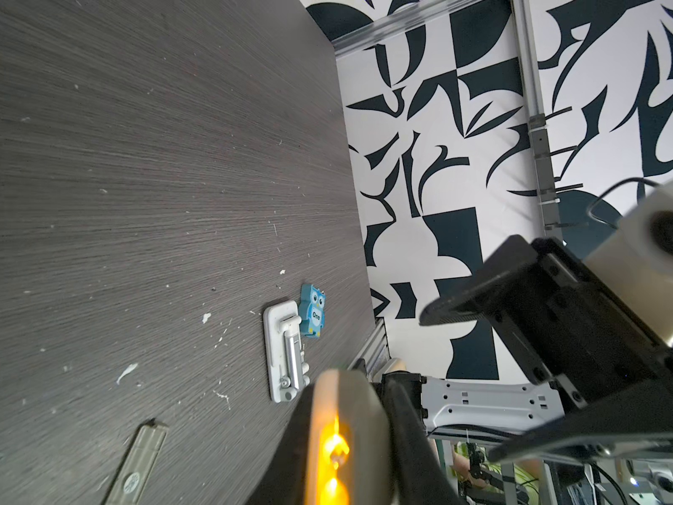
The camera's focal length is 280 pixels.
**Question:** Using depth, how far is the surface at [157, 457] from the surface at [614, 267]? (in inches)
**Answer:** 13.3

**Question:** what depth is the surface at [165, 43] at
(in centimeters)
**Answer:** 27.8

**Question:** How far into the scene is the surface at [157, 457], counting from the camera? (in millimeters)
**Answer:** 234

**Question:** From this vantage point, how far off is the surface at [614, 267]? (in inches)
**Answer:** 5.9

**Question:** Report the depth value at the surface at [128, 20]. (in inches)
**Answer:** 9.8

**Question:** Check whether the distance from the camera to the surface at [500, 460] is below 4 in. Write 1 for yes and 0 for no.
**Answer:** 0

